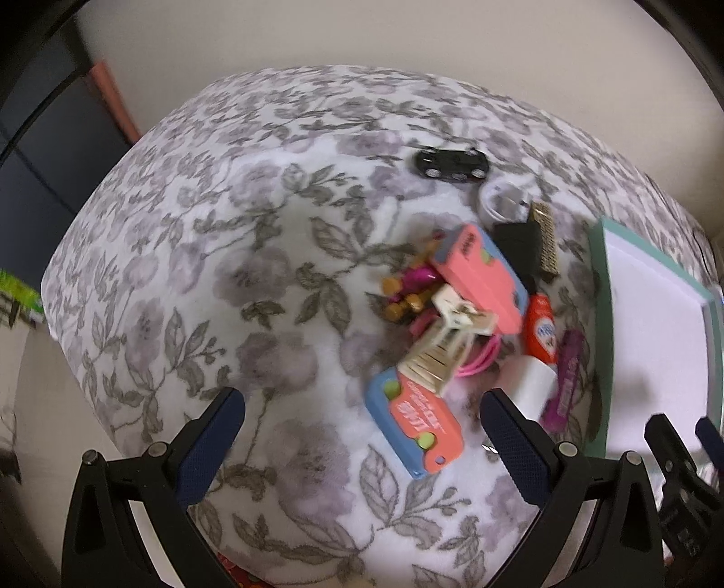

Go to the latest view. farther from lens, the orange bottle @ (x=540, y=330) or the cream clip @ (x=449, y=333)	orange bottle
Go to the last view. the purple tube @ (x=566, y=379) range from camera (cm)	15.5
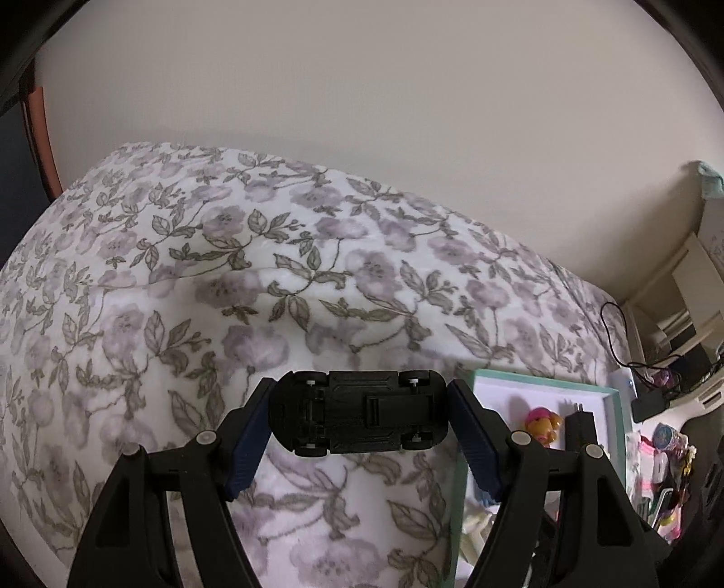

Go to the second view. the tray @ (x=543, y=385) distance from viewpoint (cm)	25.8
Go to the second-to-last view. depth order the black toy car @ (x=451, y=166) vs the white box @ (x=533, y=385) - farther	black toy car
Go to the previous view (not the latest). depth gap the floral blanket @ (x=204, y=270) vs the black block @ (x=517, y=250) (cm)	4.9
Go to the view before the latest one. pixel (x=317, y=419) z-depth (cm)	17.1
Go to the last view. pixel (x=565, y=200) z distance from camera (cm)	35.4
